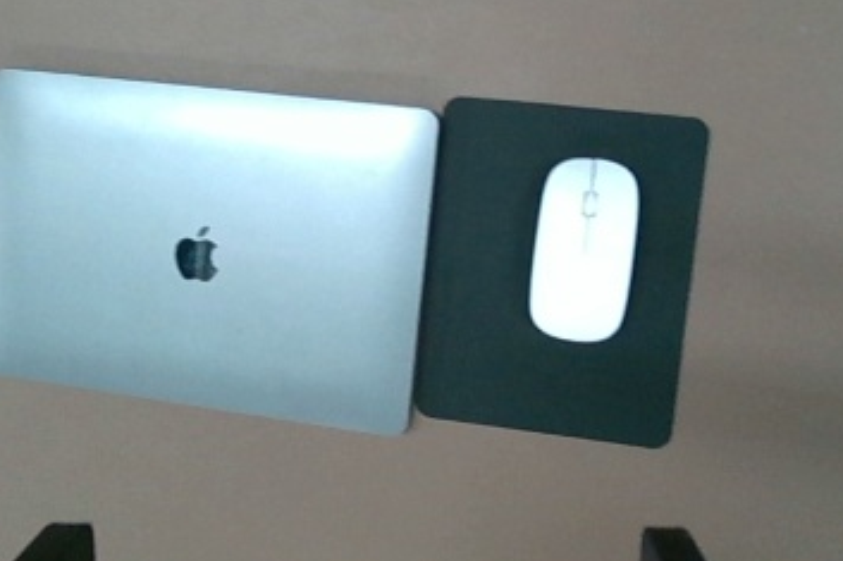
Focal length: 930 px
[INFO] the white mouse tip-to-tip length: 11 cm
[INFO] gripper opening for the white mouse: 6 cm
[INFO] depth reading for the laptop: 61 cm
